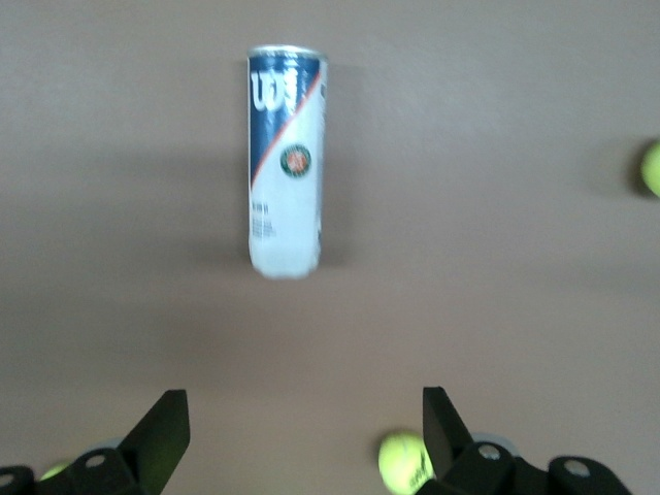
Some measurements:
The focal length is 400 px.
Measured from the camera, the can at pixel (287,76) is 33.7 centimetres away.
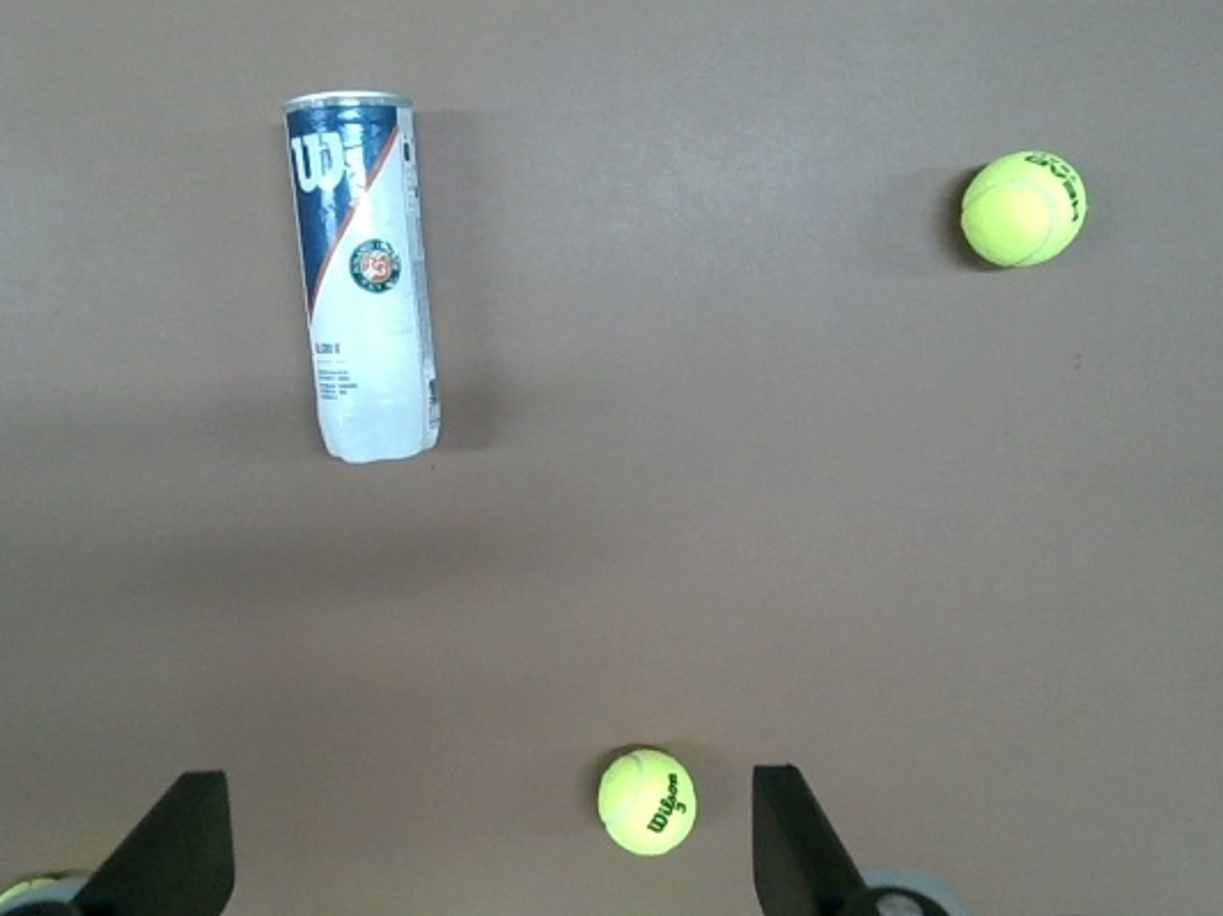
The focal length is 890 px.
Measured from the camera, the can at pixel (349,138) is 48.7 centimetres away.
